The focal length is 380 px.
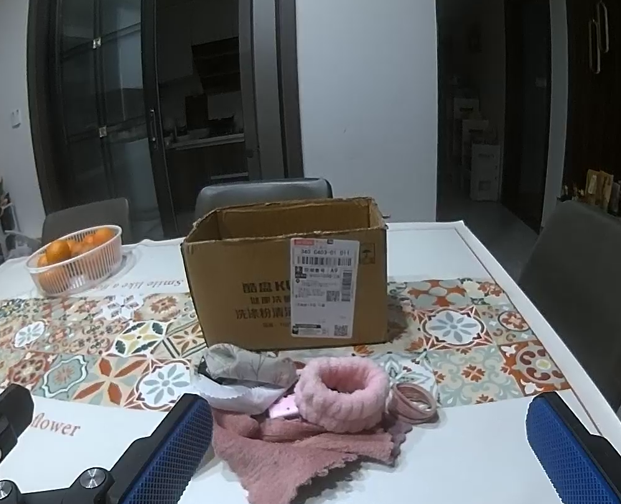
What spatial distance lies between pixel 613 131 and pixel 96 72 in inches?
128.15

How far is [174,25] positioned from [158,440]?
415.2 centimetres

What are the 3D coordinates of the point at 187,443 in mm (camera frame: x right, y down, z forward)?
(-36, 52, 94)

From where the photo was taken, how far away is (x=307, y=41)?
1.446m

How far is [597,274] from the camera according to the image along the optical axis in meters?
0.439

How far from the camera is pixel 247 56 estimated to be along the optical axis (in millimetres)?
1720

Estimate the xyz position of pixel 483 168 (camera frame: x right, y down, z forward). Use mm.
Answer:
(1650, -840, 3399)

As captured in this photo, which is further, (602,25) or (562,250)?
(602,25)

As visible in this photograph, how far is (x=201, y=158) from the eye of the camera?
3.608 meters

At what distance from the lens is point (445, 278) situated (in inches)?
23.75

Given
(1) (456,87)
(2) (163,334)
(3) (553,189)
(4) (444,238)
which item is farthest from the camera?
(1) (456,87)

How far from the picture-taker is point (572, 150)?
2.103 meters

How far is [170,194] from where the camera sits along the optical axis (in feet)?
6.169

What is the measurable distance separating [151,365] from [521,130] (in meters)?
3.481

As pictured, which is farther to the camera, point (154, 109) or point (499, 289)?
point (154, 109)

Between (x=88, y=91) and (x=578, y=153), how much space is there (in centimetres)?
305.3

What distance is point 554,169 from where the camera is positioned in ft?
7.617

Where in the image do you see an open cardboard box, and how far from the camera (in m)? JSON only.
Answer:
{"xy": [289, 278], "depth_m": 0.425}
